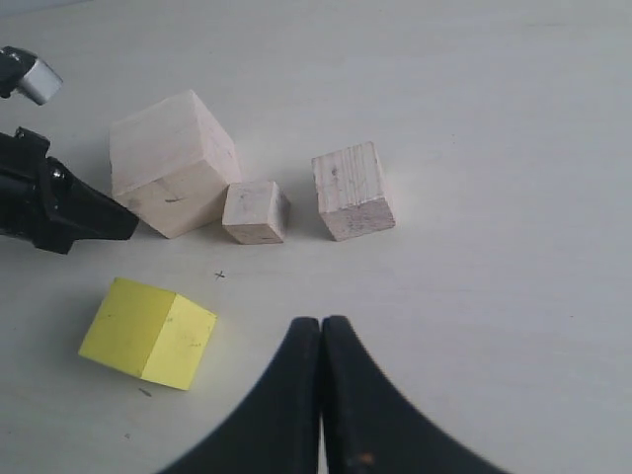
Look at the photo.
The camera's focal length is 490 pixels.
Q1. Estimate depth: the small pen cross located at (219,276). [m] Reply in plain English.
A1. From the lens, the small pen cross located at (219,276) is about 0.411 metres away.

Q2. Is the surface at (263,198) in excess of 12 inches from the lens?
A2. yes

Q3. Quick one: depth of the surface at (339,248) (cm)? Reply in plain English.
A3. The surface at (339,248) appears at a camera distance of 38.5 centimetres.

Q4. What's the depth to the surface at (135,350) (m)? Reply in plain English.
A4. The surface at (135,350) sits 0.332 metres from the camera.

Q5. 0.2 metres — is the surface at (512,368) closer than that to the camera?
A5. no

